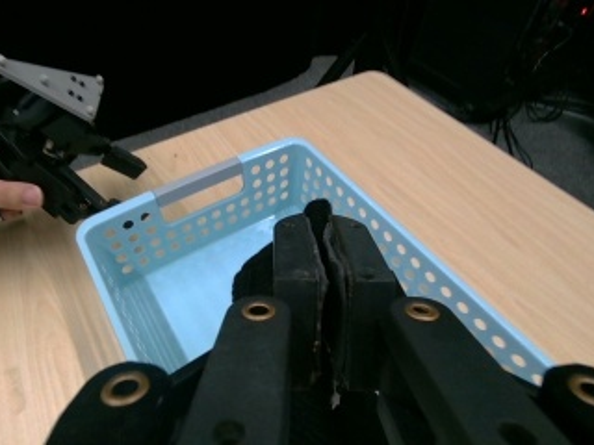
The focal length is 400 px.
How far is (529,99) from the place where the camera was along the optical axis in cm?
173.2

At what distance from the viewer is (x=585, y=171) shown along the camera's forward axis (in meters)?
1.482

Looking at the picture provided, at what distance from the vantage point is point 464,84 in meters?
1.571

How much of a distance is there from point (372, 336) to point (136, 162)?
15.31 inches

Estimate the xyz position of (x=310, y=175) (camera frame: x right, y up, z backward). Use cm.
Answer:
(1.3, 4.4, -37.7)

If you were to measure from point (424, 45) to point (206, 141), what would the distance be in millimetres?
1360

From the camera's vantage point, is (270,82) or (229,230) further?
(270,82)

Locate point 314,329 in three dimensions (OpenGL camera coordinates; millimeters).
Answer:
(3, -21, -79)

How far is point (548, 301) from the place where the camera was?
1.214 ft

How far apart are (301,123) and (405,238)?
0.278m

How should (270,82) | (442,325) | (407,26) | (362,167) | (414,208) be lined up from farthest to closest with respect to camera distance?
(407,26) > (270,82) > (362,167) > (414,208) > (442,325)

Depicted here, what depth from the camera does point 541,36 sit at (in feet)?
5.623

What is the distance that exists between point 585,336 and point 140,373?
15.82 inches

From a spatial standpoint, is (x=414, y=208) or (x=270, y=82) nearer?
(x=414, y=208)

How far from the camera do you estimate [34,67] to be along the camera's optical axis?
0.933ft

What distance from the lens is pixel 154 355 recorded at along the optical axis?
314 millimetres

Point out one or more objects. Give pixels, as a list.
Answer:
- black sock (316, 216)

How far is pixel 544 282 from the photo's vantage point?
0.383 metres
